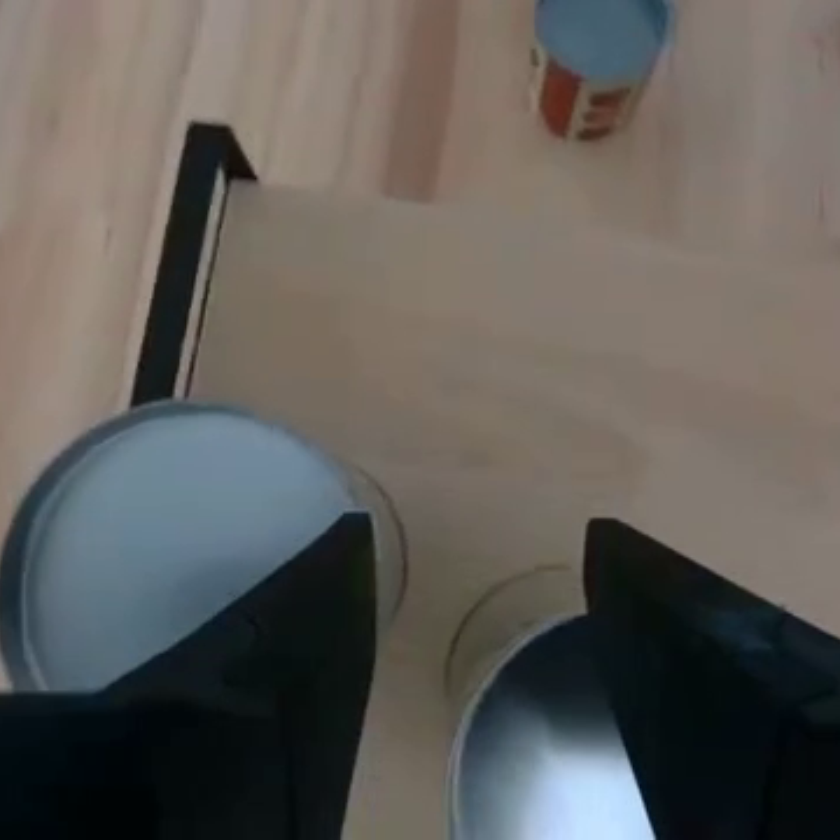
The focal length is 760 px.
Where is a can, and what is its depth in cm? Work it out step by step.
Location: (579, 59)
Endpoints: (533, 70), (652, 70)
Apparent size = 652 - 533 = 119 px
Physical size ≈ 5.5 cm
Distance from the camera = focal length × physical size / apparent size = 760 × 5.5 / 119 = 35.1 cm
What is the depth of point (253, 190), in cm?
24.0
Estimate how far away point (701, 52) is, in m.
0.397
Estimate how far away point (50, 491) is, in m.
0.136
